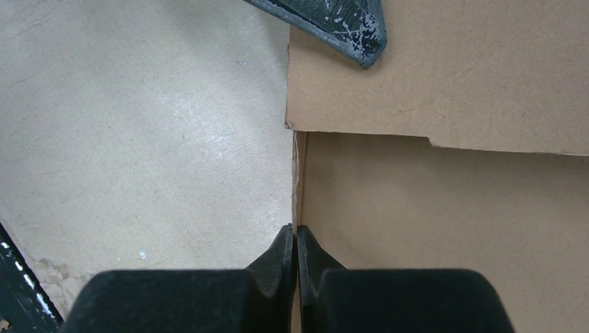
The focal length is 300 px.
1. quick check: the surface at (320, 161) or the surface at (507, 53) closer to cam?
the surface at (507, 53)
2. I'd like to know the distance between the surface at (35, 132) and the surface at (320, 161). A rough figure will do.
22 cm
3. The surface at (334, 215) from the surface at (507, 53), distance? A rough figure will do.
12 cm
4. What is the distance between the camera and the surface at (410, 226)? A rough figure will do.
18 cm
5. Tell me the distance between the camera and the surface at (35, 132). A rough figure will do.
23 cm
